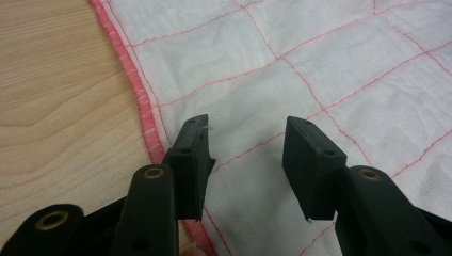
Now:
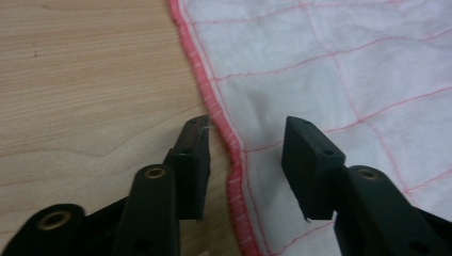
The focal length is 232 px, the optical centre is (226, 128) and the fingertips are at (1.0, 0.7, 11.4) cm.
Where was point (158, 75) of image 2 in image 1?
[84, 49]
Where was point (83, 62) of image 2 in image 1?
[8, 48]
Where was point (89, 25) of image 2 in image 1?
[11, 15]
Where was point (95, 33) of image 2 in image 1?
[18, 22]
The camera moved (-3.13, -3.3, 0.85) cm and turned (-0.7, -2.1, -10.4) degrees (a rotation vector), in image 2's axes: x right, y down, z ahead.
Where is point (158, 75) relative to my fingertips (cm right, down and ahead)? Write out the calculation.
Same point in image 1: (84, 49)
Lens distortion: small
Corrected for the turn = (84, 49) rotated by (0.7, 2.1, 10.4) degrees = (111, 24)
Disparity in y = 24 - 75 = -51 px
Pixels from centre = 24 - 128 = -104 px
Depth = (focal length × move down - pixels from centre × move ahead) / disparity = (232 × (-3.3) - (-104) × 0.85) / (-51) = (-765.6 - (-88.4)) / (-51) = -677.2 / (-51) = 13.3 cm
Right of the camera = (x - centre x) × depth / focal length = (158 - 226) × 13.3 / 232 = -3.9 cm
Down from the camera = (y - centre y) × depth / focal length = (75 - 128) × 13.3 / 232 = -3.0 cm
Offset = (right, down, depth) - fingertips = (-3.9, -3.0, 13.3) - (1.0, 0.7, 11.4) = (-4.9, -3.7, 1.9) cm
Is that point where the fingertips would close? no
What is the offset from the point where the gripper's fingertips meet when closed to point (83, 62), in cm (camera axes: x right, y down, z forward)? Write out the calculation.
Same point in image 1: (8, 48)
Lens distortion: small
Corrected for the turn = (8, 48) rotated by (0.7, 2.1, 10.4) degrees = (40, 11)
Disparity in y = 11 - 62 = -51 px
Pixels from centre = 11 - 128 = -117 px
Depth = (focal length × move down - pixels from centre × move ahead) / disparity = (232 × (-3.3) - (-117) × 0.85) / (-51) = (-765.6 - (-99.45)) / (-51) = -666.15 / (-51) = 13.1 cm
Right of the camera = (x - centre x) × depth / focal length = (83 - 226) × 13.1 / 232 = -8.1 cm
Down from the camera = (y - centre y) × depth / focal length = (62 - 128) × 13.1 / 232 = -3.7 cm
Offset = (right, down, depth) - fingertips = (-8.1, -3.7, 13.1) - (1.0, 0.7, 11.4) = (-9.1, -4.4, 1.7) cm
Is that point where the fingertips would close? no
